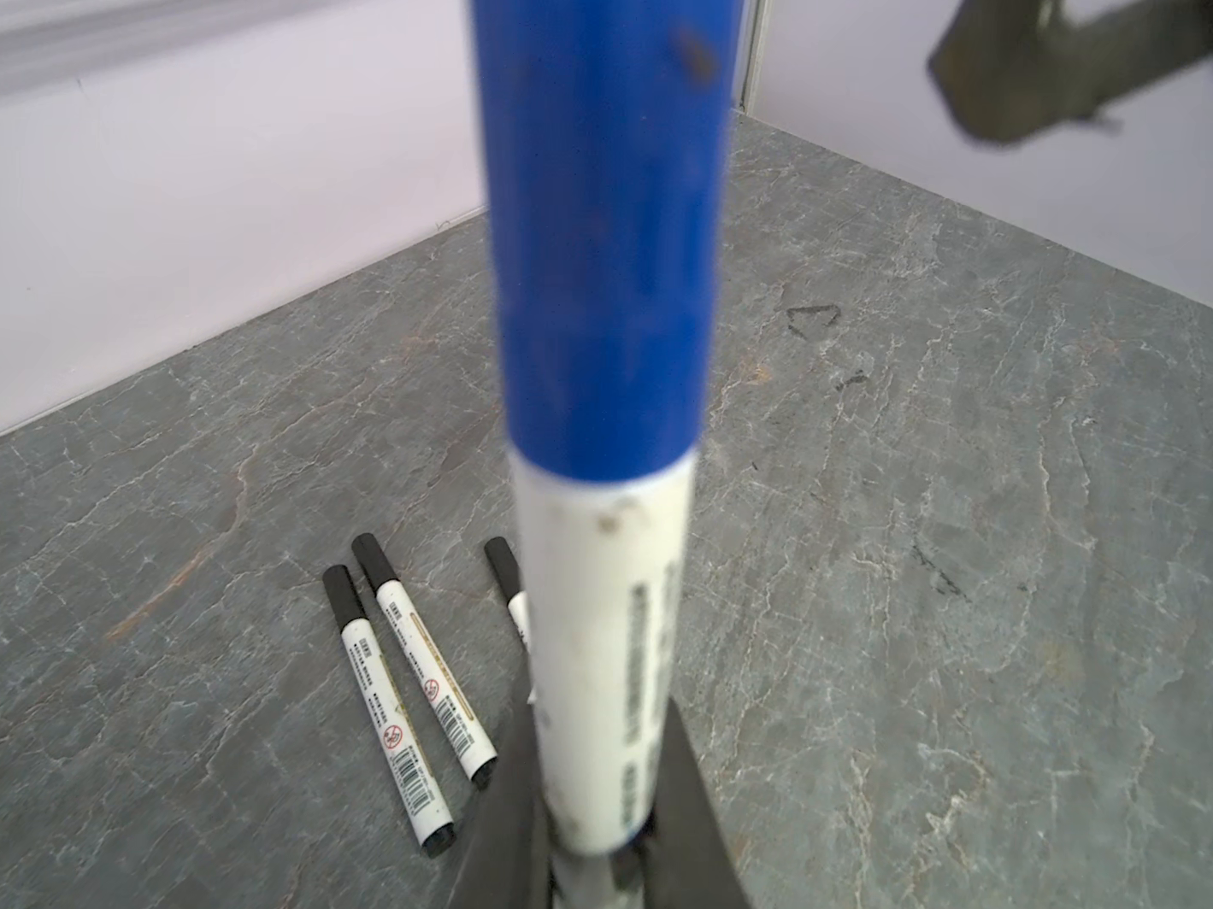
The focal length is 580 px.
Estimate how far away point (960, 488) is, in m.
0.340
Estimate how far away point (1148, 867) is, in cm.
22.6
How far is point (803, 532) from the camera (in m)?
0.324
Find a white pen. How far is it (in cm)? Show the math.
Position in the image: (421, 795)
Edge pixels: (332, 566), (443, 851)
Apparent size = sqrt((443 - 332)^2 + (851 - 566)^2) = 306 px
Actual size ≈ 13.7 cm
Depth = focal length * actual size / apparent size = 580 * 13.7 / 306 = 26.0 cm
